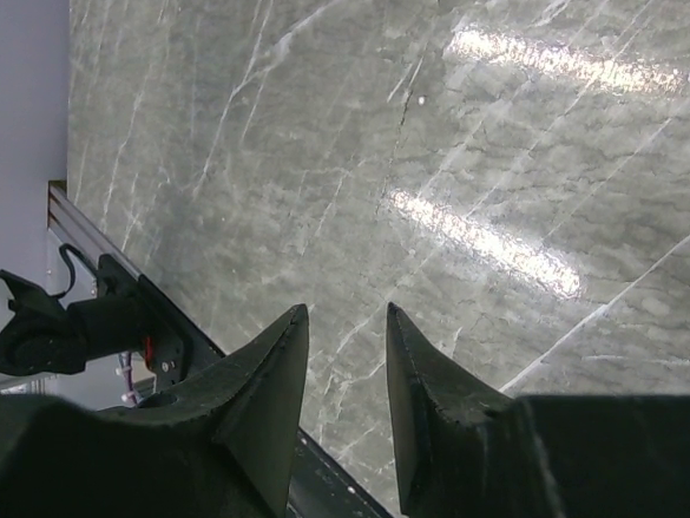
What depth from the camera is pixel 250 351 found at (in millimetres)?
104

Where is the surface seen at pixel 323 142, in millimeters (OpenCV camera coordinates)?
(-14, -76, 304)

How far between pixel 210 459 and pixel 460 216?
206mm

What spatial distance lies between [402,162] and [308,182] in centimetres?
7.9

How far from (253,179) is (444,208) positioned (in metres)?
0.17

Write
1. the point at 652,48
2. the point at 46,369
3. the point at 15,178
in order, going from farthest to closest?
the point at 15,178 → the point at 46,369 → the point at 652,48

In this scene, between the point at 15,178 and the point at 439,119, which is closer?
the point at 439,119

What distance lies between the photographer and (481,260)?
0.785 feet

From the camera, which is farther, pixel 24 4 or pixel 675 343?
pixel 24 4

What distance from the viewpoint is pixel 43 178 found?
2.161ft

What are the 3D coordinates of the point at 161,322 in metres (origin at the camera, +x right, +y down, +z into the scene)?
(-0.185, 0.064, 0.473)

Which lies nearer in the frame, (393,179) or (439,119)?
(439,119)

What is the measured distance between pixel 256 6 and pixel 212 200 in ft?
0.51

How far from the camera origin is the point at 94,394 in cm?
65.8

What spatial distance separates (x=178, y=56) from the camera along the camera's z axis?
0.41 metres

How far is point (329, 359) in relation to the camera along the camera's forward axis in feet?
1.08

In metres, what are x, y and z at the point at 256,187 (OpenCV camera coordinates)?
(-0.067, -0.055, 0.357)

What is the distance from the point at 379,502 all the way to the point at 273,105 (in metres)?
0.29

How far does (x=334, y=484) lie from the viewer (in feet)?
1.11

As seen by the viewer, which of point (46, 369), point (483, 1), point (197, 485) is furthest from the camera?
point (46, 369)

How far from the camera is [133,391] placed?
54.6 centimetres

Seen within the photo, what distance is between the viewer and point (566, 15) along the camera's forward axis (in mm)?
196

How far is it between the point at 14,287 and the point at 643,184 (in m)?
0.47
